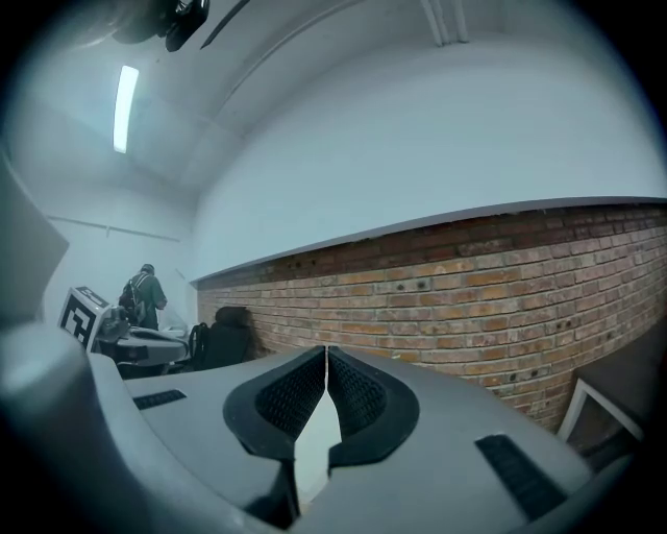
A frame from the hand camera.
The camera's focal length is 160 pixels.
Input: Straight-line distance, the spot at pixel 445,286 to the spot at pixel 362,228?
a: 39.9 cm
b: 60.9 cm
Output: a: 39.9 cm
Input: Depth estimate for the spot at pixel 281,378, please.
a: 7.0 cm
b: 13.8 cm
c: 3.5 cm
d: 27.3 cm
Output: a: 7.0 cm
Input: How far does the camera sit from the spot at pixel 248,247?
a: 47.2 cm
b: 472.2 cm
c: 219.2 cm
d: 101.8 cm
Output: d: 101.8 cm
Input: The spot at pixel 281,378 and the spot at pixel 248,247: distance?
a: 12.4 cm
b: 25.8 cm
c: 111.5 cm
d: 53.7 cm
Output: c: 111.5 cm
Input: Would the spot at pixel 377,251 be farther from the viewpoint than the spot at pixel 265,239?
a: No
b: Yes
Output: a: No
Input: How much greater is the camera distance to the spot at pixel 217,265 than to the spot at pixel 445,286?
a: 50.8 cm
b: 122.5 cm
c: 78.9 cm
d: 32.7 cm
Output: c: 78.9 cm
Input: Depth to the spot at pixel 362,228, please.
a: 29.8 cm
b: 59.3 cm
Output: b: 59.3 cm
